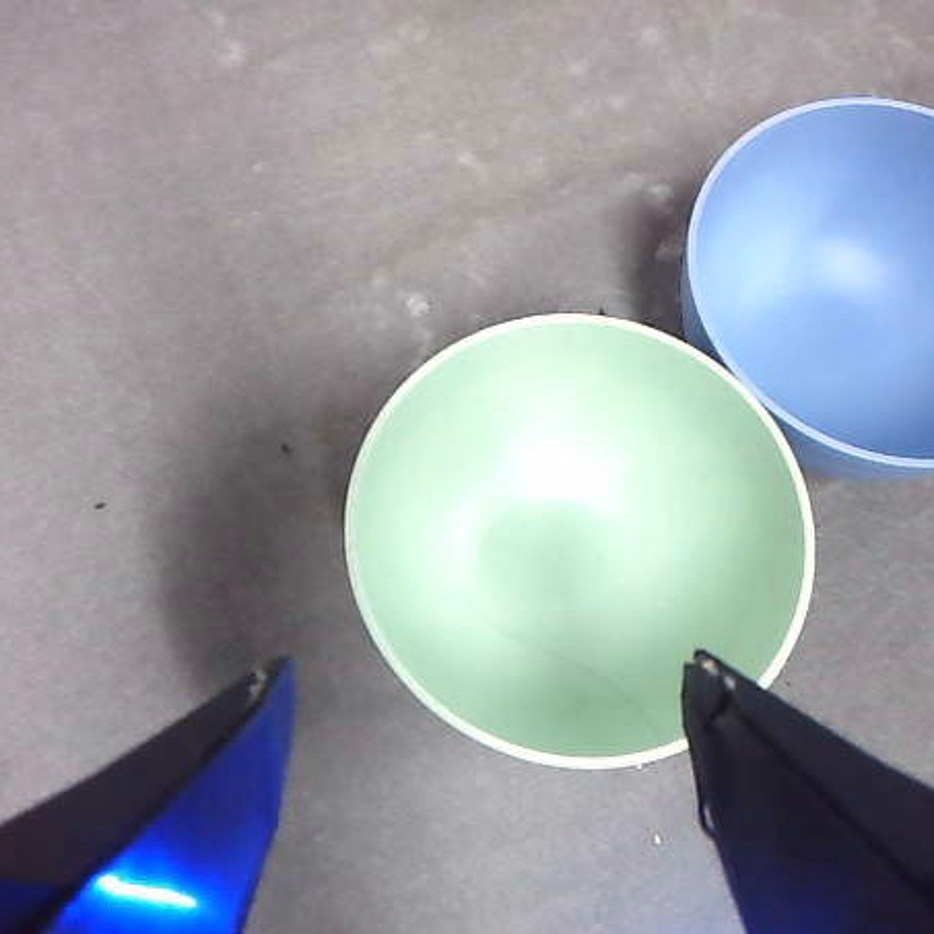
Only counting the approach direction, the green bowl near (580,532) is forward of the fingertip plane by 22 cm.
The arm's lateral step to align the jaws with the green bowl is 3 cm right.
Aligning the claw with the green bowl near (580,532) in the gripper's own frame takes 3 cm right and 7 cm down.
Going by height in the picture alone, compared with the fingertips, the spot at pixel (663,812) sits lower.
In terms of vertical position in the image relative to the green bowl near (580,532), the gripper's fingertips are further down.
